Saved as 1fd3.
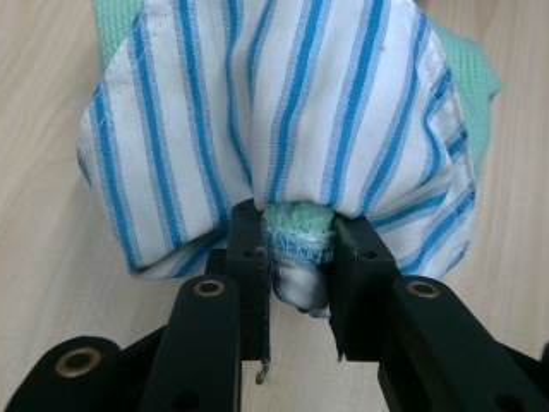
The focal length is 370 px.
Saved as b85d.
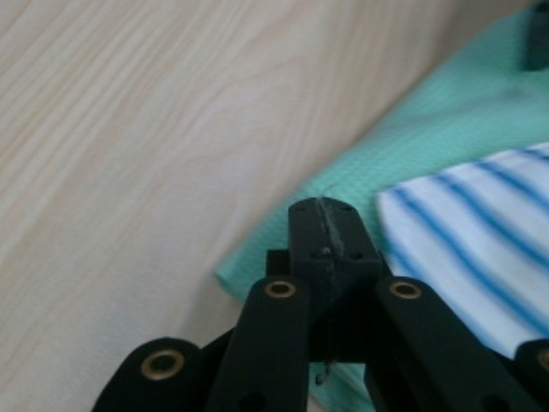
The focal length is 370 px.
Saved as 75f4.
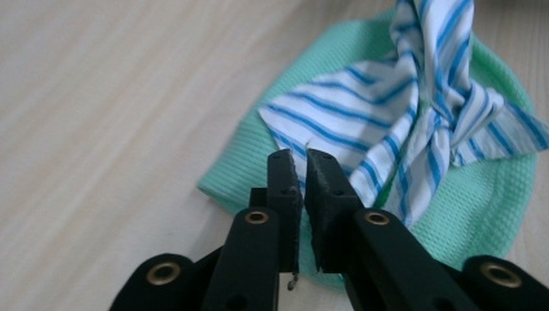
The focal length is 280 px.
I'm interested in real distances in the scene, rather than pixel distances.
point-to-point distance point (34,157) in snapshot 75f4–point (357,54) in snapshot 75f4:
8in
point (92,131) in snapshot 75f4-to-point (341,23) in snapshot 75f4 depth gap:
1in
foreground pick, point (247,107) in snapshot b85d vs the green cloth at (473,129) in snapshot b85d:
the green cloth at (473,129) in snapshot b85d
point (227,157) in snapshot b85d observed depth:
6in
